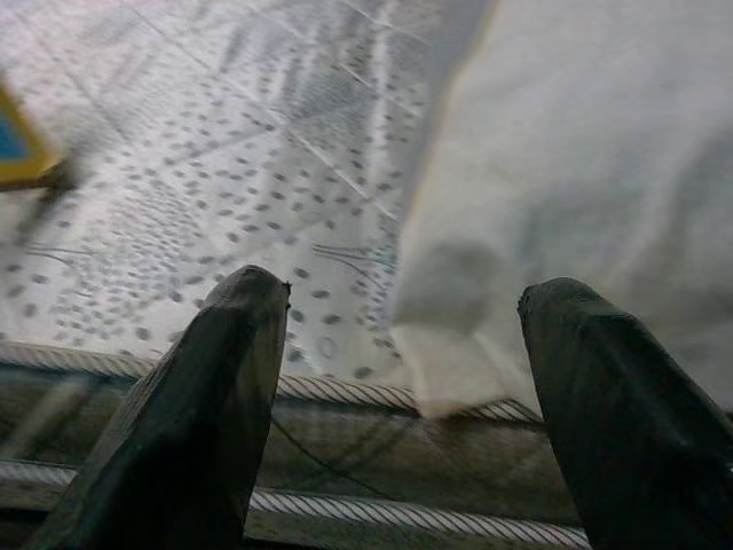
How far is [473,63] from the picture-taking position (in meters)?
0.19

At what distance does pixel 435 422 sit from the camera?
19.8cm

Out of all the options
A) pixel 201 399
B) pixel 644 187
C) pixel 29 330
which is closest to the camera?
pixel 201 399

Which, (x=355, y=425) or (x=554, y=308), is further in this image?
(x=355, y=425)

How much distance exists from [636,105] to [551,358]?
10.0 centimetres

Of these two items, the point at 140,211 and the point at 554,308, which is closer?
the point at 554,308

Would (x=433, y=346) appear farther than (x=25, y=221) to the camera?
No

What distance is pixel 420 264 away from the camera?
0.19m

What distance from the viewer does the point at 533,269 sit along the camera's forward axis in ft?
0.53

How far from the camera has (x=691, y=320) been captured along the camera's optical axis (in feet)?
0.48

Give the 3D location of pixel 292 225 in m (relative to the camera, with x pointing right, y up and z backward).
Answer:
(-0.043, 0.028, -0.274)

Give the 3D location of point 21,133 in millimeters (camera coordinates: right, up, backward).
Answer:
(-215, 87, -292)

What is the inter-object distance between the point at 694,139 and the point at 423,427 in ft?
0.47

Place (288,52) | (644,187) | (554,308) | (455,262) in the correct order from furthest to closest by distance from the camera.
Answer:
(288,52), (455,262), (644,187), (554,308)

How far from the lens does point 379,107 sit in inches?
14.43

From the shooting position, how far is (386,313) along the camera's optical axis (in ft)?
0.77

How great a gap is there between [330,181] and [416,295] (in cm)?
13.6

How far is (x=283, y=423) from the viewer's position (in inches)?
8.19

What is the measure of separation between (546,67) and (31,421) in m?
0.27

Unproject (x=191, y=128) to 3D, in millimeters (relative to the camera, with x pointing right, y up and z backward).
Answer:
(-127, 104, -340)

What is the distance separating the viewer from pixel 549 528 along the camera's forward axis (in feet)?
0.70

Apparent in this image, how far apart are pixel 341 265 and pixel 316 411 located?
3.21 inches

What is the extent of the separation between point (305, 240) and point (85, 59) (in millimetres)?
319
